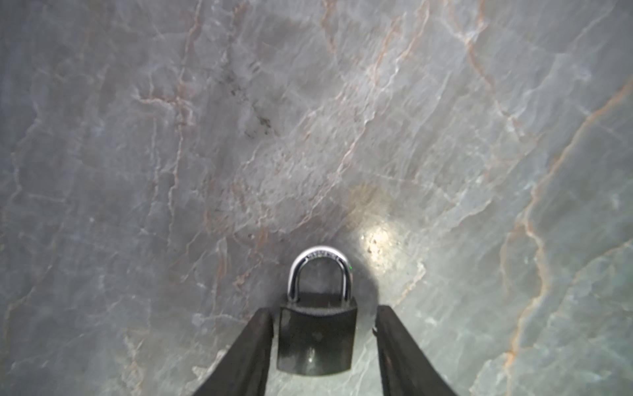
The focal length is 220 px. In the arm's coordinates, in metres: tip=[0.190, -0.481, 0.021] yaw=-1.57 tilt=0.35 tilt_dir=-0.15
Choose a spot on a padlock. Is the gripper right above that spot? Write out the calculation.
Padlock: pixel (315, 339)
Spot straight below the gripper: (318, 323)
Gap right in the picture ~ -0.001 m
Gap up in the picture ~ -0.003 m
Picture right, in the arm's axes = (cos(yaw), sin(yaw)) = (cos(-1.57), sin(-1.57)) = (0.001, -1.000)
Picture up, in the arm's axes = (-sin(yaw), cos(yaw)) = (1.000, 0.001)
Move = gap right * picture right + gap up * picture up = -0.001 * (0.001, -1.000) + (-0.003) * (1.000, 0.001) = (-0.003, 0.001) m
New position = tip + move = (0.190, -0.481) + (-0.003, 0.001) = (0.187, -0.480) m
Length of the move = sqrt((-0.003)**2 + 0.001**2) = 0.003 m
Lined up (within 0.02 m)? 0.003 < 0.02, so yes
